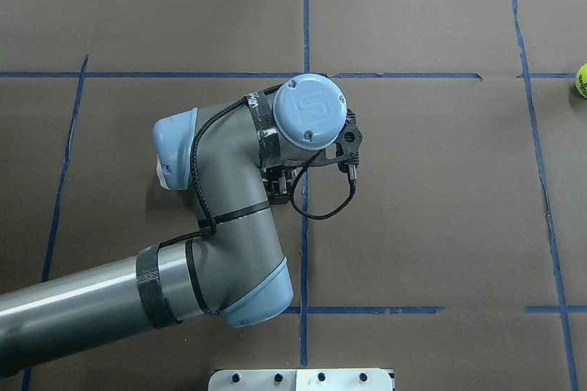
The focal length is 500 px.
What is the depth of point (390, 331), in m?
0.744
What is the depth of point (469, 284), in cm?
77.0
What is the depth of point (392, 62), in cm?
90.7
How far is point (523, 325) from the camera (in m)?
0.754
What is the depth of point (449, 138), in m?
0.858
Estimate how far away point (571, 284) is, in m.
0.771
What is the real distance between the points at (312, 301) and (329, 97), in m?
0.387
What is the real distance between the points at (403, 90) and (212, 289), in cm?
53.5
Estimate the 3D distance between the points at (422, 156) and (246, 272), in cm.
44.9
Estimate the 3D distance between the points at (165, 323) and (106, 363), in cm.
32.8
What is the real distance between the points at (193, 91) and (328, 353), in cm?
49.0
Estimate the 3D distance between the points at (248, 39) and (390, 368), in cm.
60.1
